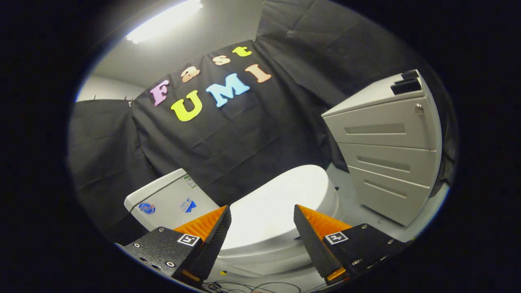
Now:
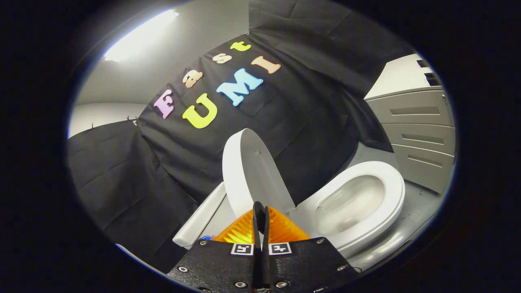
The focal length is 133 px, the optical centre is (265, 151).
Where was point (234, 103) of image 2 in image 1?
[218, 104]
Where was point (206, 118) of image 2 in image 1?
[190, 113]
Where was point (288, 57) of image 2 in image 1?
[281, 69]
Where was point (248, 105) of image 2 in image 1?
[229, 108]
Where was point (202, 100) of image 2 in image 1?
[191, 96]
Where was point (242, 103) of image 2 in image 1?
[225, 105]
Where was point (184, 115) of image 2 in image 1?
[172, 106]
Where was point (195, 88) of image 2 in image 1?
[190, 83]
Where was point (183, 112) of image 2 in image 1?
[173, 103]
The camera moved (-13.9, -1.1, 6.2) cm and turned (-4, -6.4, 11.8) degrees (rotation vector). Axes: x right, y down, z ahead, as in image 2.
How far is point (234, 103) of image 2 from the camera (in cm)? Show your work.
Match in image 1: (218, 104)
Lens distortion: too large to triangulate
Depth: about 102.1 cm
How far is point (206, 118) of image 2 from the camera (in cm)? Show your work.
Match in image 1: (190, 113)
Lens distortion: too large to triangulate
Depth: about 101.6 cm
